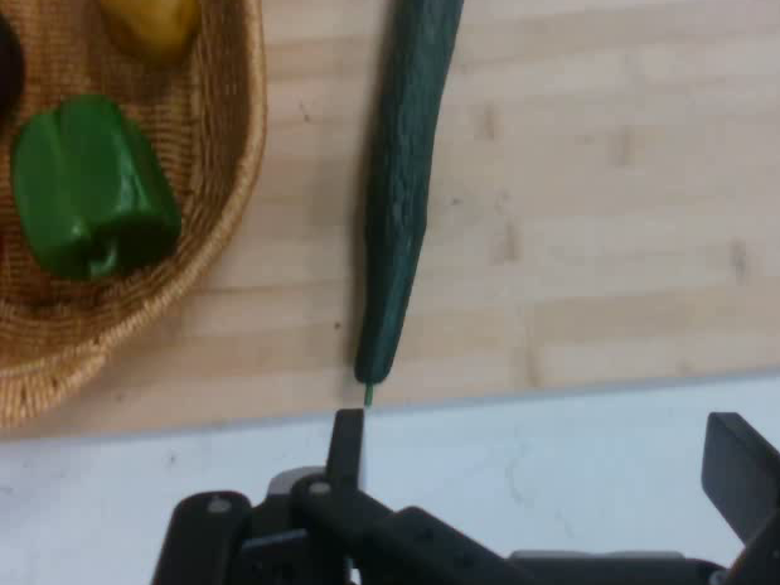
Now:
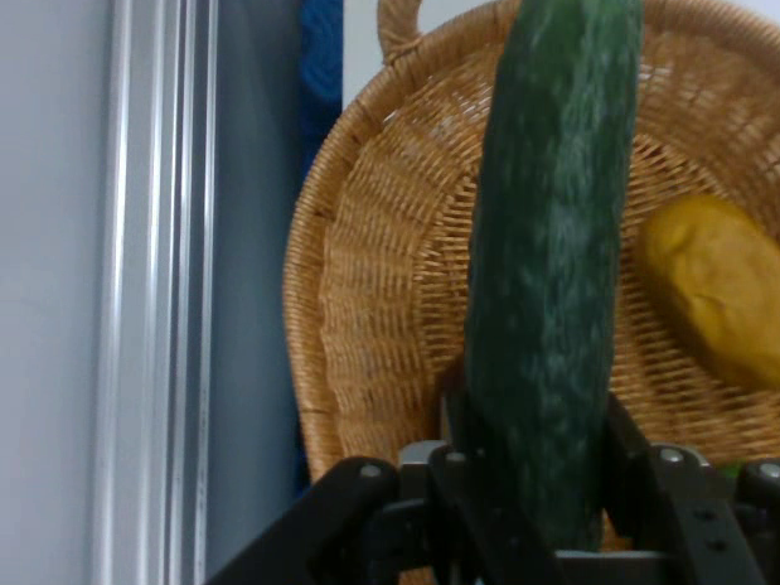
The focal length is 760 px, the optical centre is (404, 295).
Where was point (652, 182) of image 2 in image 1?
out of view
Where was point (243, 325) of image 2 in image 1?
out of view
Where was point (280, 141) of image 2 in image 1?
out of view
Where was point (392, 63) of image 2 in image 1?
out of view
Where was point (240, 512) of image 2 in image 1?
out of view
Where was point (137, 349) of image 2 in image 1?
out of view
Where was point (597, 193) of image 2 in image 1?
out of view
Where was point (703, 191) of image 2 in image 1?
out of view
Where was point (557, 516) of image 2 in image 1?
out of view
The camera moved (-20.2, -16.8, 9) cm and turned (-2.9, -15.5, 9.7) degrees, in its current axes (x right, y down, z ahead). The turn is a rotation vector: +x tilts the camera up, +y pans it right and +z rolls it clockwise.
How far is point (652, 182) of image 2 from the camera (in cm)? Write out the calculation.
Same point in image 1: out of view, so can't triangulate
Estimated depth: about 38.9 cm
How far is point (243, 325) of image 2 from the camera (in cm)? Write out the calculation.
Same point in image 1: out of view, so can't triangulate
Estimated depth: about 66.4 cm
